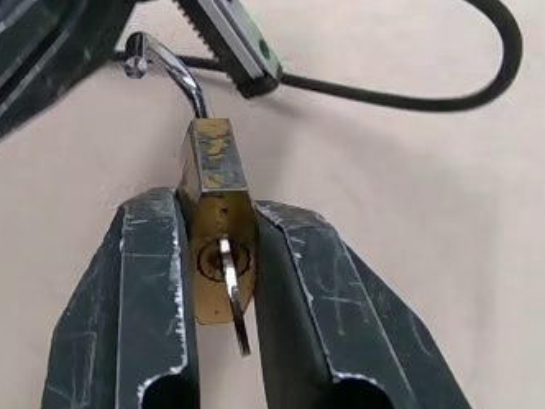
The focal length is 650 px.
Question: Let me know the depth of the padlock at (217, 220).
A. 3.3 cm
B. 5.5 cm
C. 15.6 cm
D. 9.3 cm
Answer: D. 9.3 cm

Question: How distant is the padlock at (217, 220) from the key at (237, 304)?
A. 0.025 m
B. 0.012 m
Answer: B. 0.012 m

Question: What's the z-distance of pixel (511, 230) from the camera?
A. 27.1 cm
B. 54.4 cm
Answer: A. 27.1 cm

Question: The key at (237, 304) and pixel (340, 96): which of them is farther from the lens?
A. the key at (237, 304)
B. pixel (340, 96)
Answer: B. pixel (340, 96)

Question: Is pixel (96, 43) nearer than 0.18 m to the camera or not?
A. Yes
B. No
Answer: A. Yes

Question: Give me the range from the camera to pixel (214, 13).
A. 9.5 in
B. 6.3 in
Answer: B. 6.3 in

